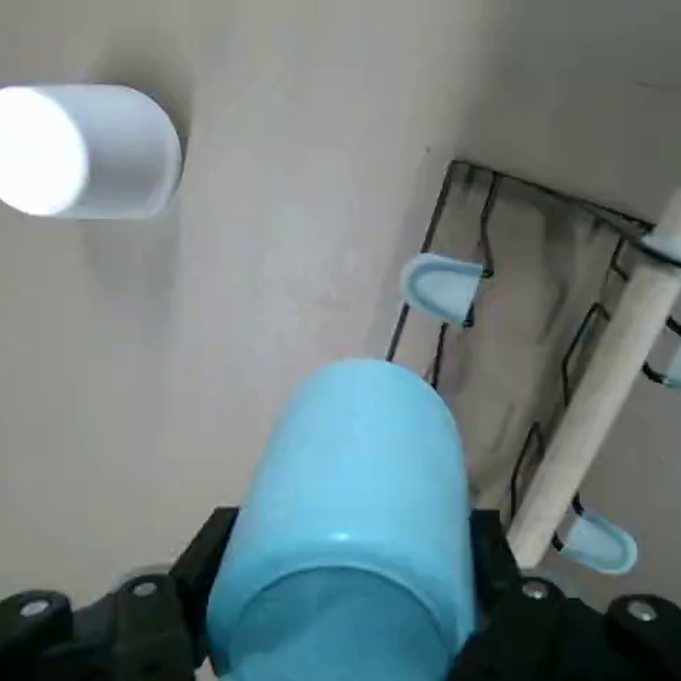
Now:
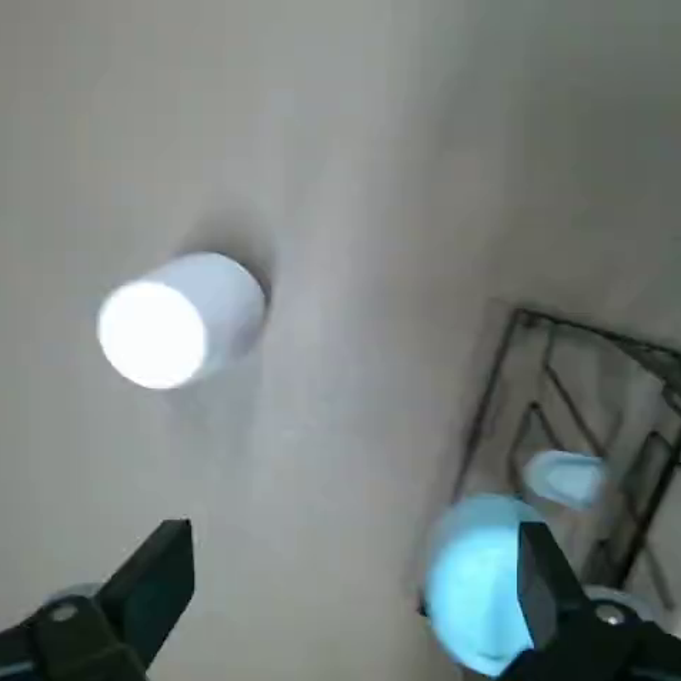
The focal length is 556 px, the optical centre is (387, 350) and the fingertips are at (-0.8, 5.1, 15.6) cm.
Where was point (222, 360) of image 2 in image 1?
[120, 199]
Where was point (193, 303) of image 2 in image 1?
[73, 116]
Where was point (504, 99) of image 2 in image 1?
out of view
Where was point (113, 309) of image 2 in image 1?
out of view
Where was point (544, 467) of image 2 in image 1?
[414, 272]
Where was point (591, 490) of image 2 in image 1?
[466, 303]
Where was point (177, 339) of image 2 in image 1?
[55, 157]
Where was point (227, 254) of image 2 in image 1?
[139, 89]
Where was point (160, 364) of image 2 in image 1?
[36, 185]
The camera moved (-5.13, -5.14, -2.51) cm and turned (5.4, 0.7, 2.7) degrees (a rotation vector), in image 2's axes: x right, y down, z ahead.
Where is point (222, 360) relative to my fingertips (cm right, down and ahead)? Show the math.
In image 1: (120, 199)
Lens distortion: small
With the camera's turn undone = (120, 199) rotated by (-5.4, -0.7, -2.7) degrees = (111, 266)
Shift in x = 111 - 222 = -111 px
Pixels from centre = 111 - 387 = -276 px
Depth = (focal length * move right - pixels from centre * move ahead) / shift = (556 * (-5.13) - (-276) * (-2.51)) / (-111) = (-2852.28 - 692.76) / (-111) = -3545.04 / (-111) = 31.9 cm
Right of the camera = (x - centre x) * depth / focal length = (222 - 387) * 31.9 / 556 = -9.5 cm
Down from the camera = (y - centre y) * depth / focal length = (360 - 350) * 31.9 / 556 = 0.6 cm
From the fingertips = (right, down, depth) - fingertips = (-9.5, 0.6, 31.9) - (-0.8, 5.1, 15.6) = (-8.7, -4.5, 16.3) cm
Between the fingers? no
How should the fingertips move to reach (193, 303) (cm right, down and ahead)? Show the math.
In image 1: (73, 116)
Lens distortion: small
With the camera's turn undone = (73, 116) rotated by (-5.4, -0.7, -2.7) degrees = (65, 189)
Shift in x = 65 - 193 = -128 px
Pixels from centre = 65 - 387 = -322 px
Depth = (focal length * move right - pixels from centre * move ahead) / shift = (556 * (-5.13) - (-322) * (-2.51)) / (-128) = (-2852.28 - 808.22) / (-128) = -3660.5 / (-128) = 28.6 cm
Right of the camera = (x - centre x) * depth / focal length = (193 - 387) * 28.6 / 556 = -10.0 cm
Down from the camera = (y - centre y) * depth / focal length = (303 - 350) * 28.6 / 556 = -2.4 cm
From the fingertips = (right, down, depth) - fingertips = (-10.0, -2.4, 28.6) - (-0.8, 5.1, 15.6) = (-9.2, -7.5, 13.0) cm
Between the fingers? no
